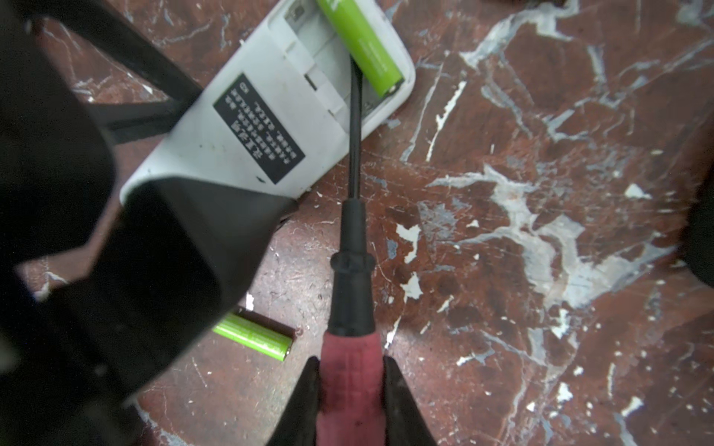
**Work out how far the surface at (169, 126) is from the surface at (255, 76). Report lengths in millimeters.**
41 mm.

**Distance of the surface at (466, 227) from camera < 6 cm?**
No.

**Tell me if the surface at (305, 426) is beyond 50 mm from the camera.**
Yes.

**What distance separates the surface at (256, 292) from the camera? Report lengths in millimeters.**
130 mm.

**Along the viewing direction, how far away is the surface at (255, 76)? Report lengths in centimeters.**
9.5 cm.

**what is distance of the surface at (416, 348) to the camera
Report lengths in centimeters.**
12.2 cm.

